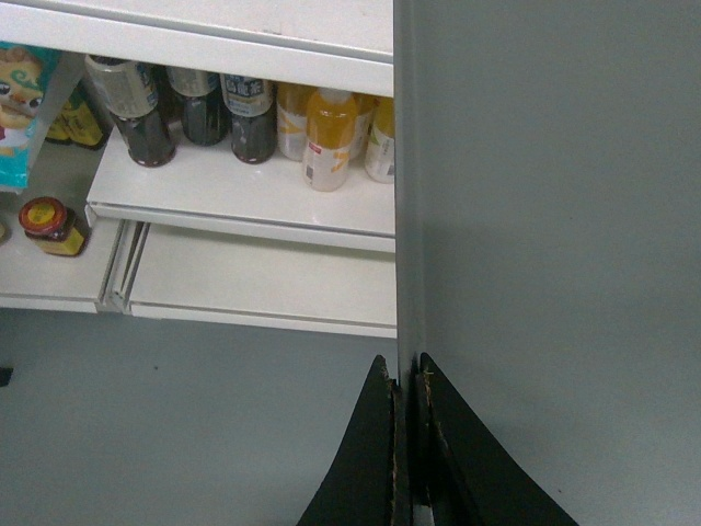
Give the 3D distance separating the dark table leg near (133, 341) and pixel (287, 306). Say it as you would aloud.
not in frame

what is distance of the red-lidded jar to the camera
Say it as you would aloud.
seventy-three centimetres

